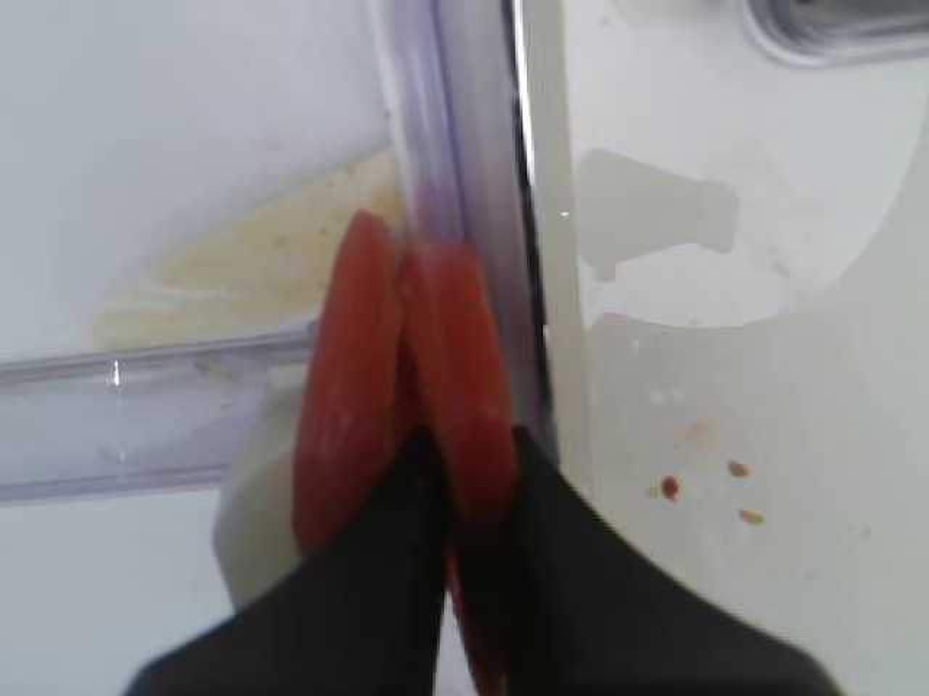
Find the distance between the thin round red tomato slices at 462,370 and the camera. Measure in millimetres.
About 94 mm
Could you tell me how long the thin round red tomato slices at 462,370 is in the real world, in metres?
About 0.041 m
